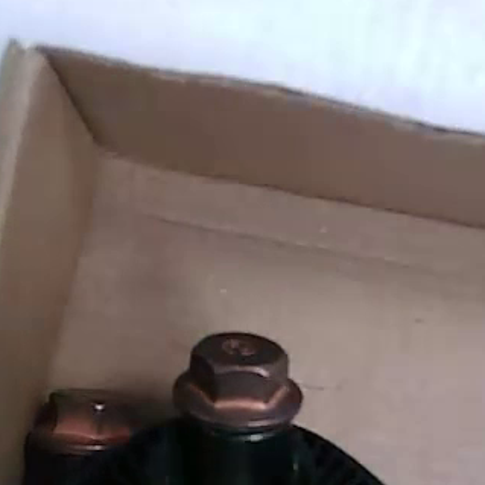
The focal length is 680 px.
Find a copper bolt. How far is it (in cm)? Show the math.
Position in the image: (237, 380)
Edges: (230, 427), (251, 335)
Size in the image = √((251 - 230)² + (427 - 335)²) = 94 px
Real size ≈ 1.7 cm
Depth = focal length × real size / size in the image = 680 × 1.7 / 94 = 12.3 cm
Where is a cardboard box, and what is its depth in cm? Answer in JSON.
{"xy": [361, 134], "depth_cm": 10.8}
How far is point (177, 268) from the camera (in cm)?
14.0
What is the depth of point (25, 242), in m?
0.104
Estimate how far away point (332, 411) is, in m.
0.145
